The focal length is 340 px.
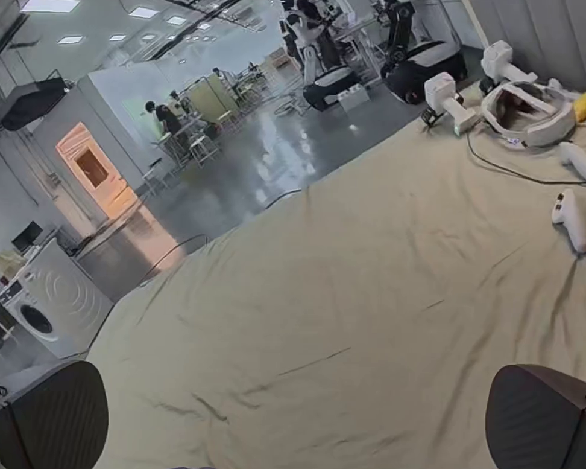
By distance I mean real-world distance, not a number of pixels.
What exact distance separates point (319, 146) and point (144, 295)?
7.637 feet

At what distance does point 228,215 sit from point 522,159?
2731 millimetres

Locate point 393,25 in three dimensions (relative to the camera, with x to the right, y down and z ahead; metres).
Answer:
(0.832, -1.713, 2.387)

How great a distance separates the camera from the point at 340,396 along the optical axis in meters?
0.532

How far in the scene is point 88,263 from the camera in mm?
5495

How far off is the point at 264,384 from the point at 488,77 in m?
1.123

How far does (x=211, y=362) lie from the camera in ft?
2.571

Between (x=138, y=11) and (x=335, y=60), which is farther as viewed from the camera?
(x=138, y=11)

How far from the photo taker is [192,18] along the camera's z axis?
21.374ft

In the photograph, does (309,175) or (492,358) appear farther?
(309,175)

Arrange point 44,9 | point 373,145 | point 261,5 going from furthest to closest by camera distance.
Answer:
point 261,5
point 44,9
point 373,145

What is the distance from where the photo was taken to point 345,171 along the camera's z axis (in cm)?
119.7

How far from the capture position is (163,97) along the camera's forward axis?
688.0cm

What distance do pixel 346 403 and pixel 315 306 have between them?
25.9 cm

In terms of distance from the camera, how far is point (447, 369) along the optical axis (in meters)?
0.459

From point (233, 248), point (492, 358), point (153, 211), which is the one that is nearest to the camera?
point (492, 358)

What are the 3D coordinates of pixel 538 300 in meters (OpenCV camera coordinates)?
(0.378, 0.112, 0.440)

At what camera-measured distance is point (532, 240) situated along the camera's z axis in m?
0.522

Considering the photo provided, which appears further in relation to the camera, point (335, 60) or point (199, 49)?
point (199, 49)

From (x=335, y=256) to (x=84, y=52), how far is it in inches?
323.82

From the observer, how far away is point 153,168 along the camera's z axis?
6613 millimetres

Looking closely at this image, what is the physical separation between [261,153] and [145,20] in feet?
16.622

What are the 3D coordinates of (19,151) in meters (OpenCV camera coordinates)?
(-6.204, -1.679, 5.977)
